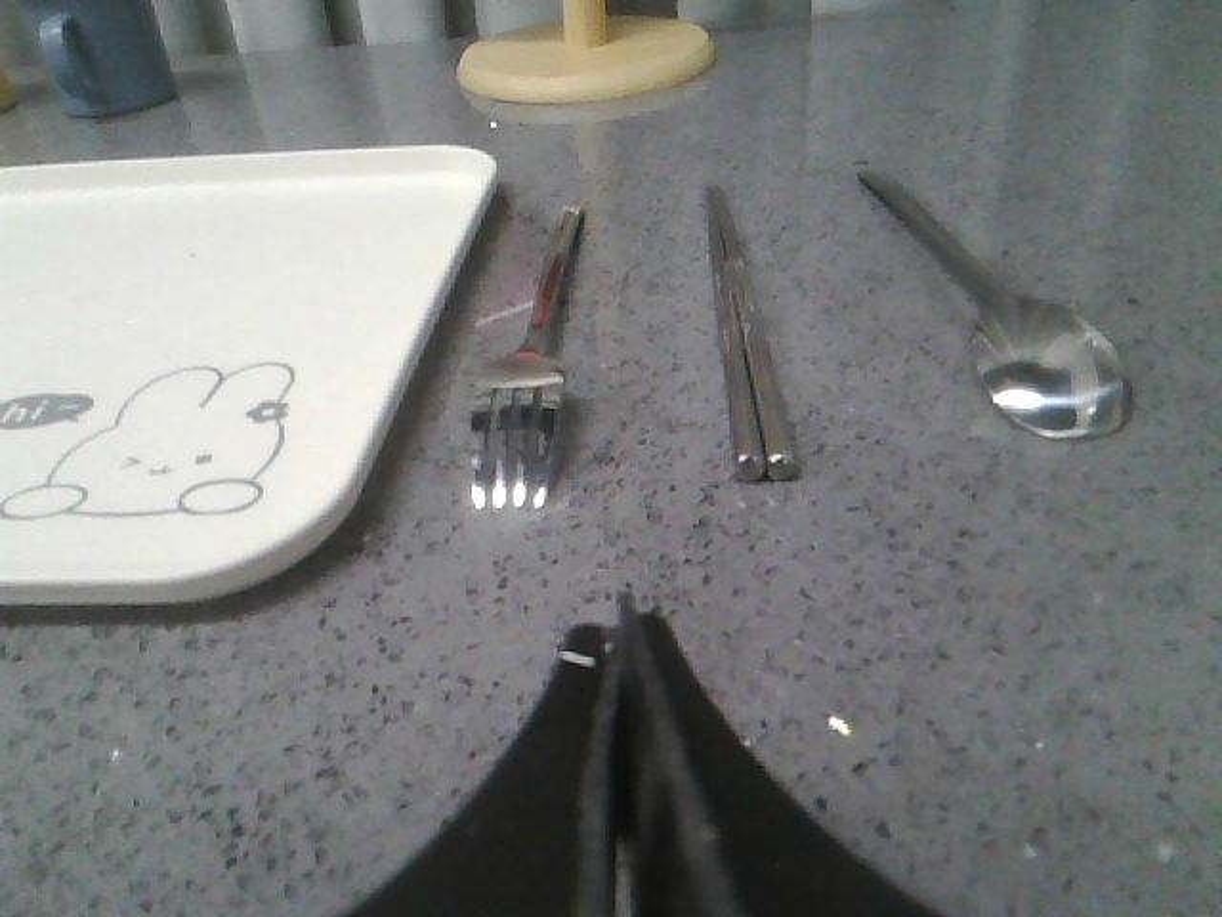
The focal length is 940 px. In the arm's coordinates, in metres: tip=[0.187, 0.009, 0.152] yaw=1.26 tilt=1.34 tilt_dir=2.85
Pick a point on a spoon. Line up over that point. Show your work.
Spoon: pixel (1051, 371)
Where the gripper would land: (664, 907)
Gap right in the image ≈ 0.107 m
Gap up in the image ≈ 0.133 m
Image right, in the arm's axes = (cos(yaw), sin(yaw)) = (cos(1.26), sin(1.26)) = (0.306, 0.952)
Image up, in the arm's axes = (-sin(yaw), cos(yaw)) = (-0.952, 0.306)
Move = gap right × image right + gap up × image up = 0.107 × (0.306, 0.952) + 0.133 × (-0.952, 0.306) = (-0.094, 0.143) m
Goal = tip + move = (0.187, 0.009) + (-0.094, 0.143) = (0.093, 0.152) m
Distance to move = √((-0.094)² + 0.143²) = 0.171 m
Lined up before the move (within 0.02 m)? 0.171 ≥ 0.02, so no
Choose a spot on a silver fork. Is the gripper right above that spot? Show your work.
Silver fork: pixel (516, 419)
Where the gripper would land: (664, 907)
Gap right in the image ≈ -0.031 m
Gap up in the image ≈ 0.122 m
Image right, in the arm's axes = (cos(yaw), sin(yaw)) = (cos(1.26), sin(1.26)) = (0.306, 0.952)
Image up, in the arm's axes = (-sin(yaw), cos(yaw)) = (-0.952, 0.306)
Move = gap right × image right + gap up × image up = -0.031 × (0.306, 0.952) + 0.122 × (-0.952, 0.306) = (-0.126, 0.008) m
Goal = tip + move = (0.187, 0.009) + (-0.126, 0.008) = (0.061, 0.017) m
Distance to move = √((-0.126)² + 0.008²) = 0.126 m
Lined up (within 0.02 m)? 0.126 ≥ 0.02, so no
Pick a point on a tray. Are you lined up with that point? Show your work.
Tray: pixel (218, 316)
Where the gripper would land: (664, 907)
Gap right in the image ≈ -0.138 m
Gap up in the image ≈ 0.206 m
Image right, in the arm's axes = (cos(yaw), sin(yaw)) = (cos(1.26), sin(1.26)) = (0.306, 0.952)
Image up, in the arm's axes = (-sin(yaw), cos(yaw)) = (-0.952, 0.306)
Move = gap right × image right + gap up × image up = -0.138 × (0.306, 0.952) + 0.206 × (-0.952, 0.306) = (-0.238, -0.068) m
Goal = tip + move = (0.187, 0.009) + (-0.238, -0.068) = (-0.051, -0.059) m
Distance to move = √((-0.238)² + (-0.068)²) = 0.248 m
Lined up (within 0.02 m)? 0.248 ≥ 0.02, so no
